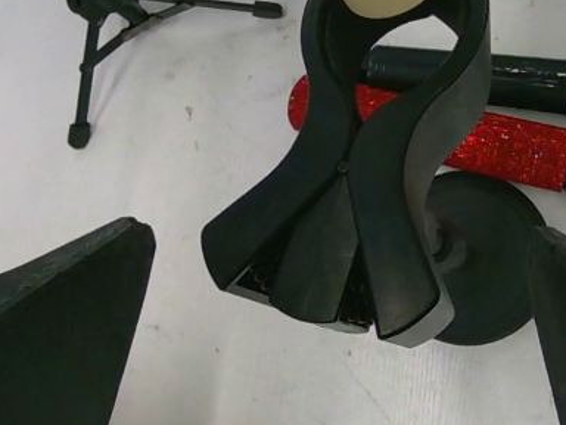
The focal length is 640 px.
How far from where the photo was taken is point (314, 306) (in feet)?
0.440

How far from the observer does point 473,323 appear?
0.390 metres

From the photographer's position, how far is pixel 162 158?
1.635ft

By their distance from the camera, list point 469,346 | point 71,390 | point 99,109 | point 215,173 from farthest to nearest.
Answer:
1. point 99,109
2. point 215,173
3. point 469,346
4. point 71,390

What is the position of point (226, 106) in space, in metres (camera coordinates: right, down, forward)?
(-0.041, -0.080, 0.483)

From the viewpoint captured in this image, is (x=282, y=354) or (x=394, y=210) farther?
(x=282, y=354)

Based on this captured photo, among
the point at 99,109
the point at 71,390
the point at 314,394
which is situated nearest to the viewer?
the point at 71,390

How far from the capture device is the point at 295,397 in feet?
1.441

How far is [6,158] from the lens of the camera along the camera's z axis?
1.814 feet

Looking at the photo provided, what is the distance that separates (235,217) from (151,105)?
38.9 cm

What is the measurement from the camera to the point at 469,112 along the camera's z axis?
14.8 cm

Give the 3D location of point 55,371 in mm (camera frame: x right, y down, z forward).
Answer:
(-37, 26, 111)

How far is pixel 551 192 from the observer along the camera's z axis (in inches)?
15.37

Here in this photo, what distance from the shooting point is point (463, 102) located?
0.467ft

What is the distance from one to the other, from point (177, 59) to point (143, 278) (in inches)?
14.98

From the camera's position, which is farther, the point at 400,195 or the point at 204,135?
the point at 204,135

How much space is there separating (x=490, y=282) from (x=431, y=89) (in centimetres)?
28.1

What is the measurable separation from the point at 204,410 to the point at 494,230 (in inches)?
9.27

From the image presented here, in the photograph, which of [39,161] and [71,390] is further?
[39,161]

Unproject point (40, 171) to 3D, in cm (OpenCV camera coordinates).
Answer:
(-19.4, -3.4, 53.9)

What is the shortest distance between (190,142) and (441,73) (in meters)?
0.372

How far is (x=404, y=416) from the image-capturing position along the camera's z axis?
1.349ft
